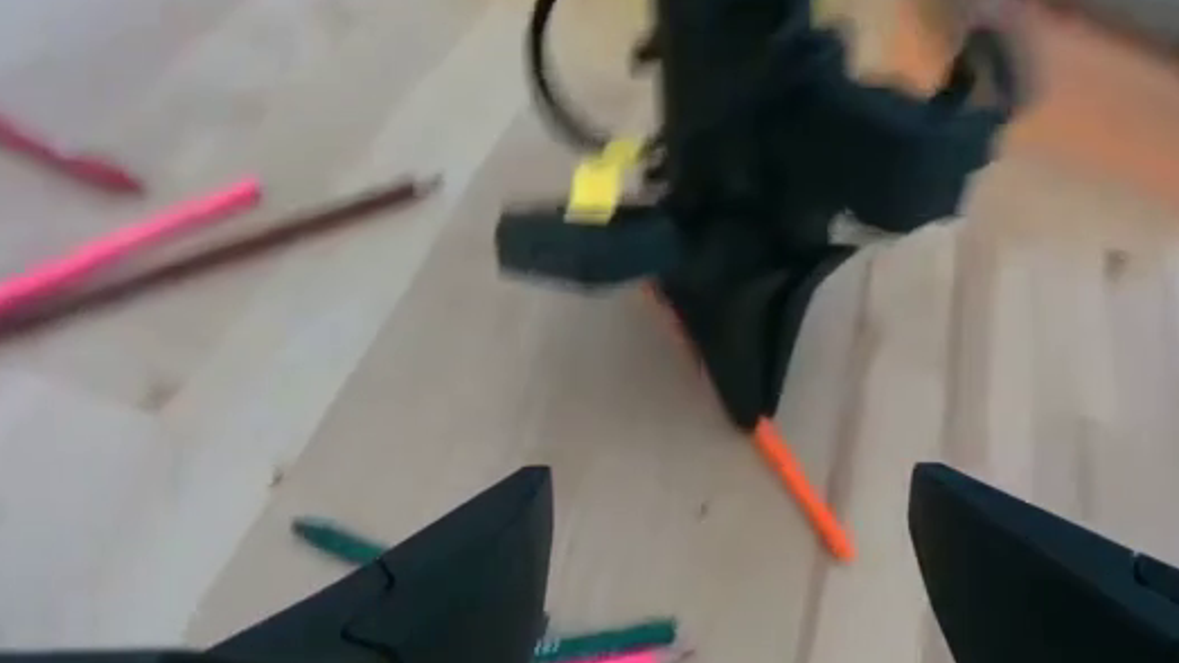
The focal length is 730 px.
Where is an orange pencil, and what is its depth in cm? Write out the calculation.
Position in the image: (783, 461)
Edge pixels: (757, 424), (849, 558)
Apparent size = √((849 - 757)² + (558 - 424)²) = 163 px
True size ≈ 6.3 cm
Distance = focal length × true size / apparent size = 730 × 6.3 / 163 = 28.2 cm
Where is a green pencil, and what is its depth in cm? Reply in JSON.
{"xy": [652, 634], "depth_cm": 24.5}
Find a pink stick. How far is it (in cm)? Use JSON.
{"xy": [46, 278], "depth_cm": 25.1}
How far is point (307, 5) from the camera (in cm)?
35.7
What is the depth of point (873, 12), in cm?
48.8
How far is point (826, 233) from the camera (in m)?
0.252
